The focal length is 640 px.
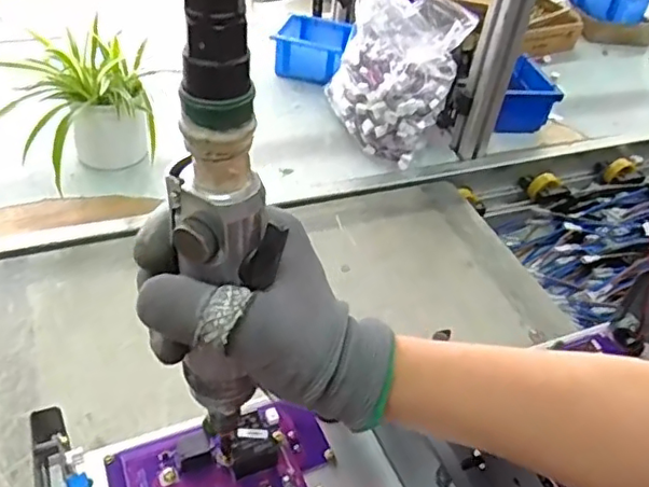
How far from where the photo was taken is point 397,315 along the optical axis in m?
0.69

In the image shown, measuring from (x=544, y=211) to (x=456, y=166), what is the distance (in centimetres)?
14.3

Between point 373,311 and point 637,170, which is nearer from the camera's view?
point 373,311

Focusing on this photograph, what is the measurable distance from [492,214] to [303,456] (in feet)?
1.98

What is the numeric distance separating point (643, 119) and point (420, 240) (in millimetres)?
814

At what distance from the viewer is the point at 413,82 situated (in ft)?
2.69

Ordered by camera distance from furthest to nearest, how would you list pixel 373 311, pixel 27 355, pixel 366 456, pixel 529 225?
pixel 529 225 → pixel 373 311 → pixel 27 355 → pixel 366 456

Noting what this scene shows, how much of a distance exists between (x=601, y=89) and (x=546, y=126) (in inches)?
15.82

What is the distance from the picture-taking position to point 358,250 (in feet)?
2.46

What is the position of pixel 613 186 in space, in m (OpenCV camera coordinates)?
(0.437, -0.087, 0.971)

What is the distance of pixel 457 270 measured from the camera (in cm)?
74.8

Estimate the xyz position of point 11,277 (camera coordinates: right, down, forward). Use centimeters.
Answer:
(-33.2, 3.5, 66.9)

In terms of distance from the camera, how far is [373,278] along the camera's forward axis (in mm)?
722

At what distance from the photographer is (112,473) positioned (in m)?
0.40

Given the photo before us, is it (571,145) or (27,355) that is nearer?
(27,355)

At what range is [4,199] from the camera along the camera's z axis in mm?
759

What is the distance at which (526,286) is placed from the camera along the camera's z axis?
0.74 meters

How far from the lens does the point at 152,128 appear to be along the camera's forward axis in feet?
2.59

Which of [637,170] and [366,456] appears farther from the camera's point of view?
[637,170]

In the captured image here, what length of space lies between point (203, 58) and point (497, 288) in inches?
23.29

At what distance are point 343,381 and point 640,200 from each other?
0.79 metres

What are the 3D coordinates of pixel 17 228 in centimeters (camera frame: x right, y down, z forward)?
(-34.9, -1.7, 71.6)

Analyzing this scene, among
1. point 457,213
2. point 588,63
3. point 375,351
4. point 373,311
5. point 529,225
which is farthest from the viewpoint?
point 588,63
